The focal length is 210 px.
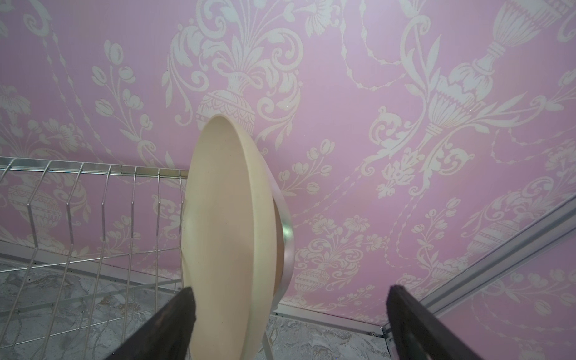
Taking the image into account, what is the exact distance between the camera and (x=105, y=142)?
0.320 m

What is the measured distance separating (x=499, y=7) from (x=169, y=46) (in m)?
0.377

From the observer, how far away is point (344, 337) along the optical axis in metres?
0.553

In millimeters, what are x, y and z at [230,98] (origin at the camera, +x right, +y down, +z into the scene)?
(-78, -104, 284)

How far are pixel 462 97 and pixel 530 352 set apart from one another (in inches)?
18.18

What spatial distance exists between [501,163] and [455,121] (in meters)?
0.121

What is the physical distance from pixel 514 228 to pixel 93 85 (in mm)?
749

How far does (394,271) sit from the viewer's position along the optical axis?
0.492 m

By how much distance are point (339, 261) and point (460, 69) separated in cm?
38.1

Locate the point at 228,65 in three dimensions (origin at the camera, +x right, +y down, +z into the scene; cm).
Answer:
(-7.4, -13.4, 26.4)

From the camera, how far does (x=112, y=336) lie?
38.4 centimetres

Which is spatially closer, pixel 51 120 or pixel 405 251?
pixel 51 120

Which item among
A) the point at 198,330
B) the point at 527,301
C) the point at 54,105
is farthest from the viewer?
the point at 527,301

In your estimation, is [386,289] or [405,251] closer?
[405,251]

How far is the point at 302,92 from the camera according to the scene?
28.0cm

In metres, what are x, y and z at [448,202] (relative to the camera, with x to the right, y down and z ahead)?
(0.291, 0.038, 0.378)

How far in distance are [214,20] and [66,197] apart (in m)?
0.392

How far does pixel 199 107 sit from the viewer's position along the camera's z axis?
29.1 cm

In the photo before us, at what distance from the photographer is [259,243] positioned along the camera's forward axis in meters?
0.111

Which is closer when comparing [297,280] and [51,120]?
[51,120]

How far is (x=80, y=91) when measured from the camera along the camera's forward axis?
281 millimetres

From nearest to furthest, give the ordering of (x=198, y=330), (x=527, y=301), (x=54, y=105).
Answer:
(x=198, y=330)
(x=54, y=105)
(x=527, y=301)

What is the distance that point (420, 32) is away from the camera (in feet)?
0.792
